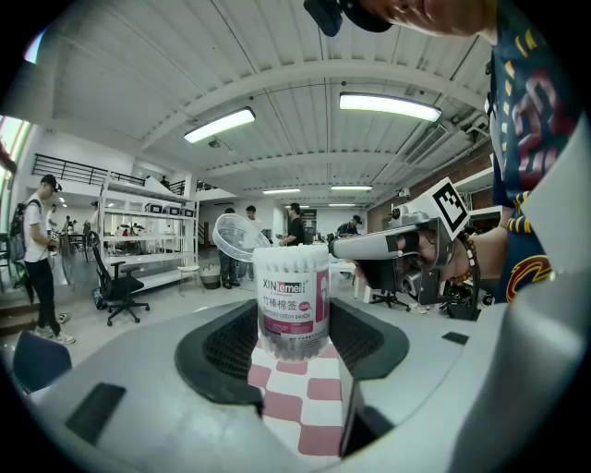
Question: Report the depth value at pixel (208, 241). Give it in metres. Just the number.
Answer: 5.49

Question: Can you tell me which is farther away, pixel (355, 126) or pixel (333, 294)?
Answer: pixel (333, 294)

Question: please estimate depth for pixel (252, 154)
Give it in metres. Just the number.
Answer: 2.85

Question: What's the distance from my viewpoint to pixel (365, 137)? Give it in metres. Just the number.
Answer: 2.07

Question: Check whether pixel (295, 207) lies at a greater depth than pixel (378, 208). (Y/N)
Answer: N

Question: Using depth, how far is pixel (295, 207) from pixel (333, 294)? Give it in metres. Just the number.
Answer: 1.81

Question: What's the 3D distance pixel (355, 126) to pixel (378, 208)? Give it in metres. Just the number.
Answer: 4.17

